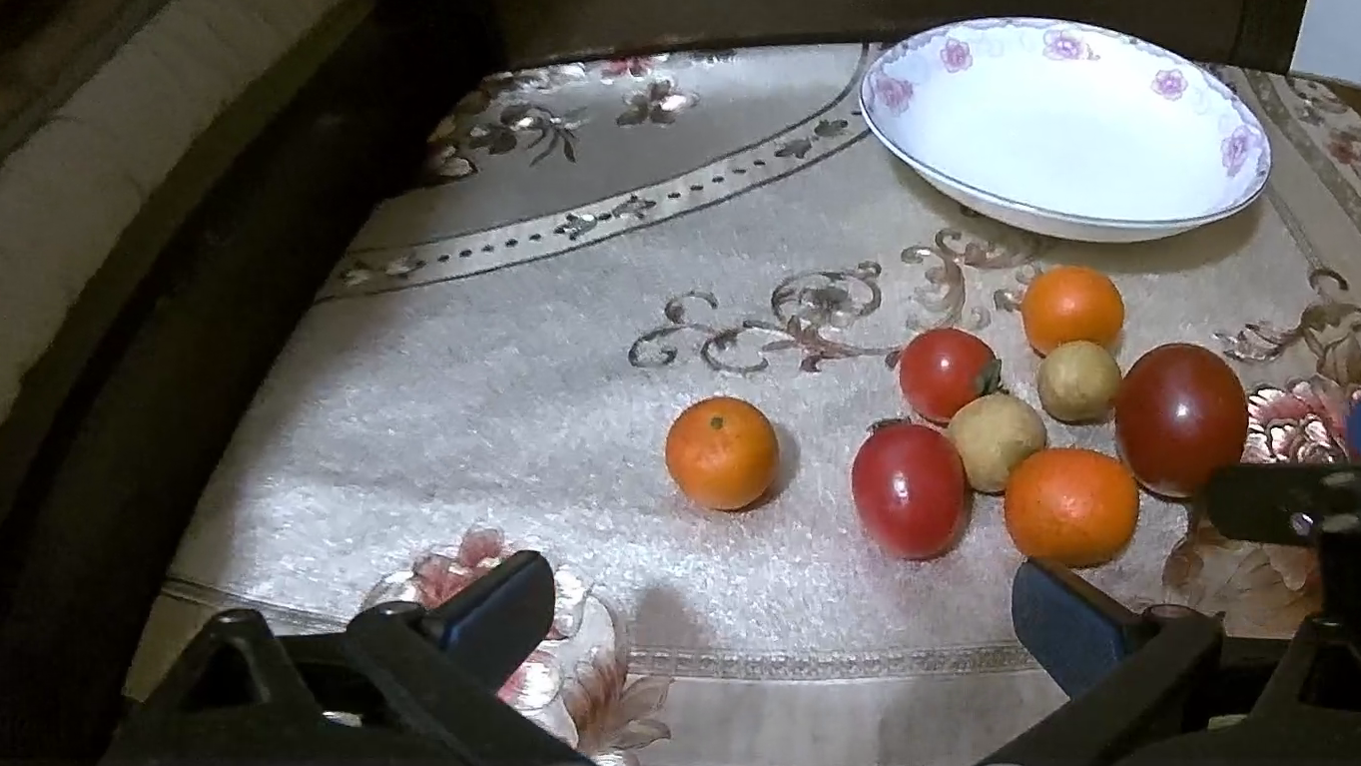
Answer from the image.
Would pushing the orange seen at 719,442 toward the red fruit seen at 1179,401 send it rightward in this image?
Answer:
yes
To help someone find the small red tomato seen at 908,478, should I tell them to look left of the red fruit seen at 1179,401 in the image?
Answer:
yes
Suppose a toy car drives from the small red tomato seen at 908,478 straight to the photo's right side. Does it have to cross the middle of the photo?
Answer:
no
